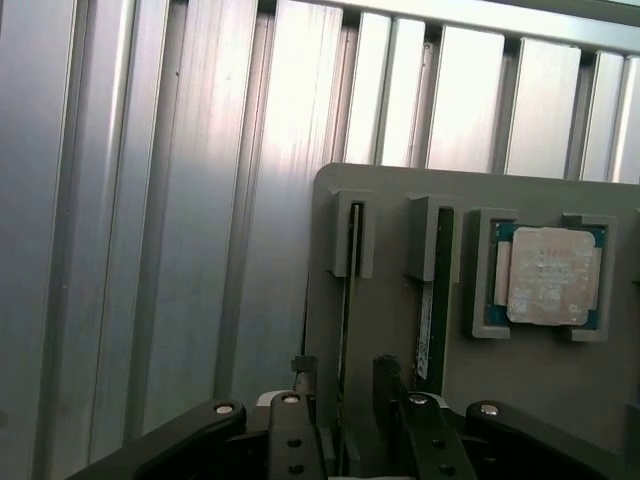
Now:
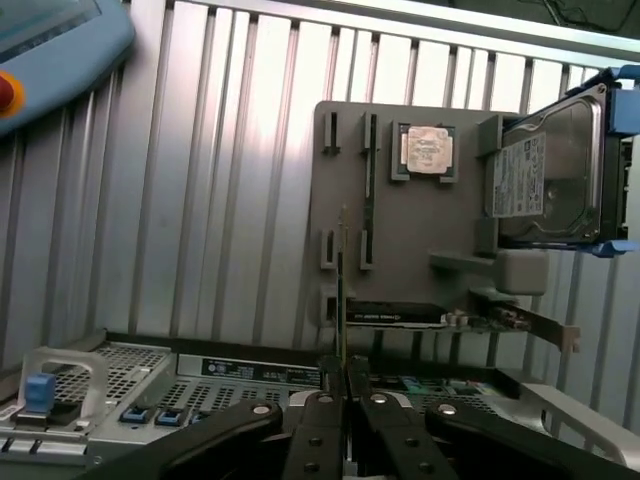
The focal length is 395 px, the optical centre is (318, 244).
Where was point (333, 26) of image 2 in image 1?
[346, 9]
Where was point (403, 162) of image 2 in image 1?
[499, 302]
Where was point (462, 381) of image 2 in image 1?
out of view
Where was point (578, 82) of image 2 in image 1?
out of view
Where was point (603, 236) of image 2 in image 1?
out of view
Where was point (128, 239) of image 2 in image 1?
out of view
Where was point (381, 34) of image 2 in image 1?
[444, 25]
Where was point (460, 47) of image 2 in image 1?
[602, 52]
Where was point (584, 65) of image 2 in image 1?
out of view
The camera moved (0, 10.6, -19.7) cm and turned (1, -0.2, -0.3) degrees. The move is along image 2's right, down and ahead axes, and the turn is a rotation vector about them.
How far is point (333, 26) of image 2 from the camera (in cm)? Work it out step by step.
In image 1: (346, 9)
Lens distortion: small
Corrected for the turn = (346, 9) rotated by (-1, 0.2, 0.3) degrees = (348, 18)
Shift in x = 348 − 333 = 15 px
Pixels from centre = 348 − 318 = 30 px
Depth = (focal length × move right − pixels from centre × move ahead) / shift = (395 × 0 − 30 × (-19.7)) / 15 = (0 − (-591)) / 15 = 591 / 15 = 39.4 cm
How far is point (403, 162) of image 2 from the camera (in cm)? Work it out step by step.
In image 1: (499, 302)
Lens distortion: small
Corrected for the turn = (499, 302) rotated by (-1, 0.2, 0.3) degrees = (501, 310)
Shift in y = 310 − 162 = 148 px
Pixels from centre = 310 − 244 = 66 px
Depth = (focal length × move down − pixels from centre × move ahead) / shift = (395 × 10.6 − 66 × (-19.7)) / 148 = (4187 − (-1300.2)) / 148 = 5487.2 / 148 = 37.1 cm
